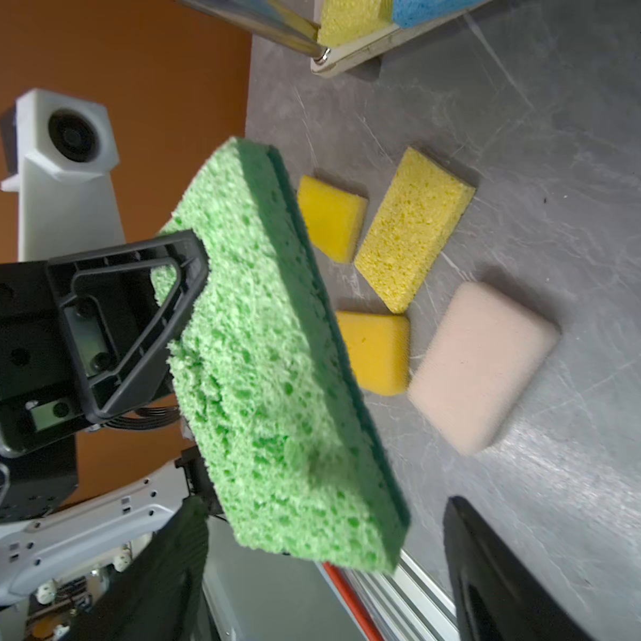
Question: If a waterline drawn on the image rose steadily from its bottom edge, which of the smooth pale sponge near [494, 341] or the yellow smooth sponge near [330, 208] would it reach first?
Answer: the smooth pale sponge

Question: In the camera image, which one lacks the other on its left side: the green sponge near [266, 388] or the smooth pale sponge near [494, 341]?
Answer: the green sponge

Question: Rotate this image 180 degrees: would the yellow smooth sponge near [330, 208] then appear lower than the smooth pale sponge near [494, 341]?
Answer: yes

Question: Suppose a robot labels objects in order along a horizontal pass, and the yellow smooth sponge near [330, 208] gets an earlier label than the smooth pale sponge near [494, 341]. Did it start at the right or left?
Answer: left

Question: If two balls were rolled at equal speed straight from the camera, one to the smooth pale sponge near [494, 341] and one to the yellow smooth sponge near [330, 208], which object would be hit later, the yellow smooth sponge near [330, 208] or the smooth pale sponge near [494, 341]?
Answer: the yellow smooth sponge

